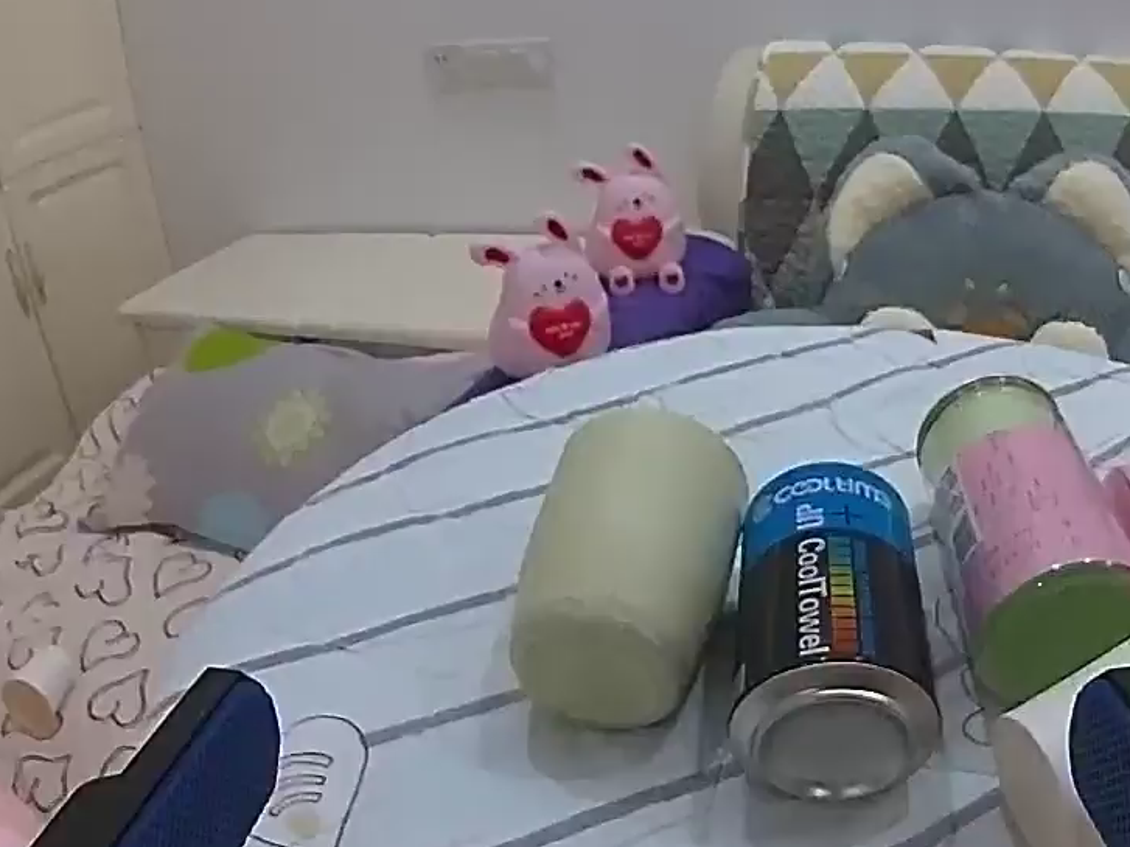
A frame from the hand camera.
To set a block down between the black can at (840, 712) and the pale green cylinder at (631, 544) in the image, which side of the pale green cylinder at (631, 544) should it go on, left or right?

right

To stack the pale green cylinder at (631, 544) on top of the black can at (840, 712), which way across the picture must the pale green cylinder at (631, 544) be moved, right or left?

right

